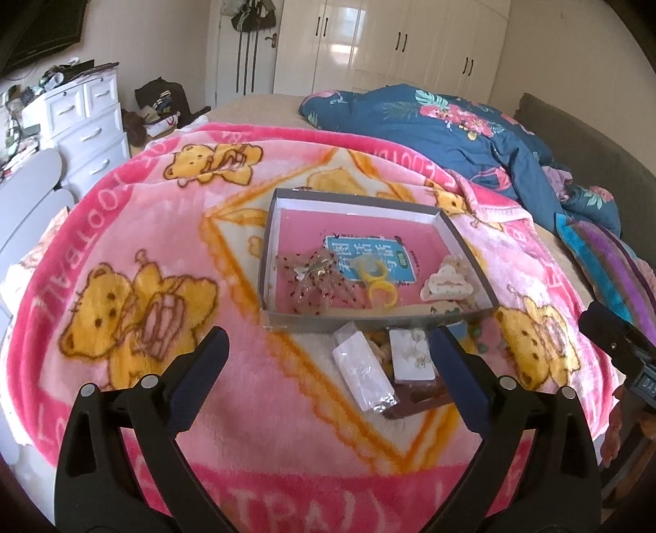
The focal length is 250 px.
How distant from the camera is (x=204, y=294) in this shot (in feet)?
0.87

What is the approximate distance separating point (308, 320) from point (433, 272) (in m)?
0.22

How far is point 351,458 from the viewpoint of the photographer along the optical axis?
0.546 ft

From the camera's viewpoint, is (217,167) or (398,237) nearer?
(398,237)

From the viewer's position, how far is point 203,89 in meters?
2.35

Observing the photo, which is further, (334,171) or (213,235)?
(334,171)

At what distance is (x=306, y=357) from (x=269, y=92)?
320.4cm

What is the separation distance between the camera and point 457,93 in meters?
2.04

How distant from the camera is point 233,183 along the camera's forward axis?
0.43m

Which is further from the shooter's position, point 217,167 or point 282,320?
point 217,167

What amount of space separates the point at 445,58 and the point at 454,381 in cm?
297.0

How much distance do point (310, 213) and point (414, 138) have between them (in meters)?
0.37

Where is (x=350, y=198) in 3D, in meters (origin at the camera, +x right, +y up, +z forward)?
(0.037, 0.104, 0.405)

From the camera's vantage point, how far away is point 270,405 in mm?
192

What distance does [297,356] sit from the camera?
235 mm

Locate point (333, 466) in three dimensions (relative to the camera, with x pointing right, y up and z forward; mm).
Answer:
(4, -169, 158)

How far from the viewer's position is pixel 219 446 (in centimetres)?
14.9
